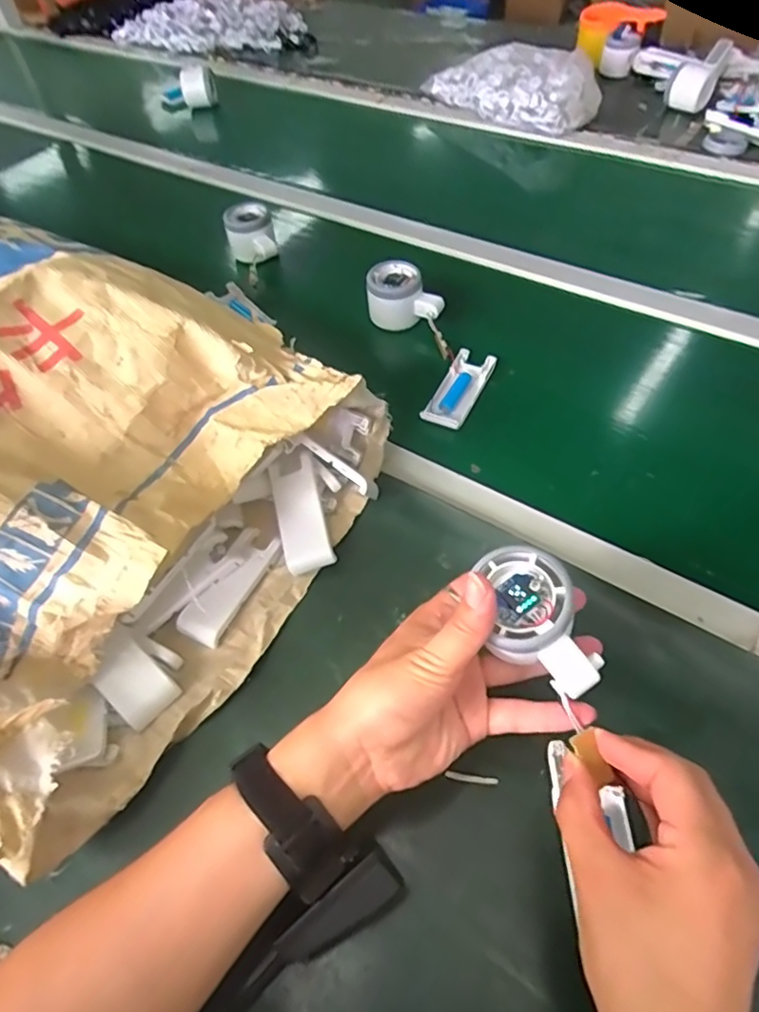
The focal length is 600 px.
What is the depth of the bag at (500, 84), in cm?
94.9
